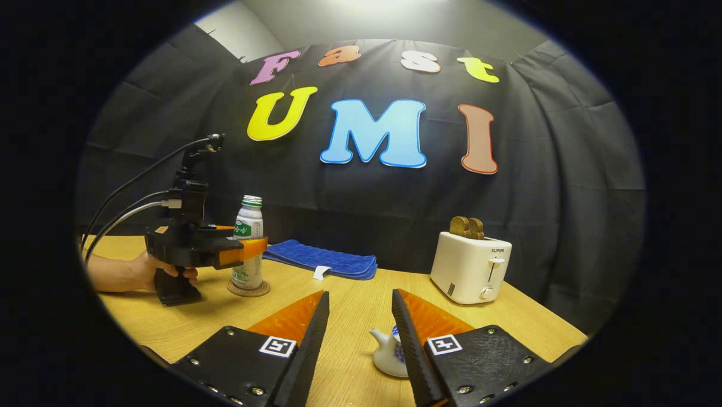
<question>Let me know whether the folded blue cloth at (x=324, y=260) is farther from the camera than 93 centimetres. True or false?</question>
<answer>False</answer>
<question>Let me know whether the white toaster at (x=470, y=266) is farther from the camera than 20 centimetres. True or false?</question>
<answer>True</answer>
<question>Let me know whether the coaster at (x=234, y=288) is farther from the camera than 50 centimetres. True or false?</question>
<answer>False</answer>
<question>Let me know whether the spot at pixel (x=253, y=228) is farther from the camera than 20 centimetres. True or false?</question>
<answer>True</answer>
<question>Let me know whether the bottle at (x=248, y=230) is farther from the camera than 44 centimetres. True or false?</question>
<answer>False</answer>
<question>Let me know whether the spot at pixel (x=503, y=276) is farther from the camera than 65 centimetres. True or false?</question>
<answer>False</answer>
